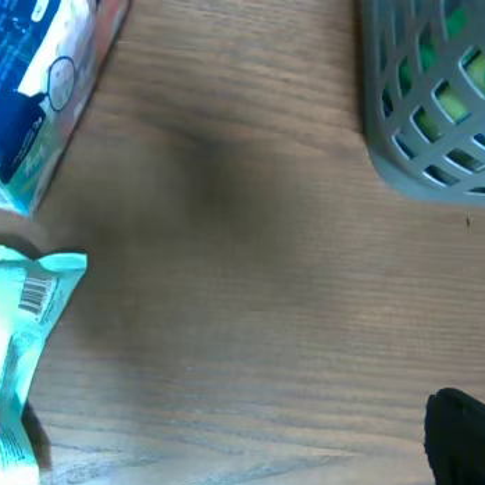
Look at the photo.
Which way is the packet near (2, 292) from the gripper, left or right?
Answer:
left
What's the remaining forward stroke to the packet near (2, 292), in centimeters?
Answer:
approx. 11.1 cm
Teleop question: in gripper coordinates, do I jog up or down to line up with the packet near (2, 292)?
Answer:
down
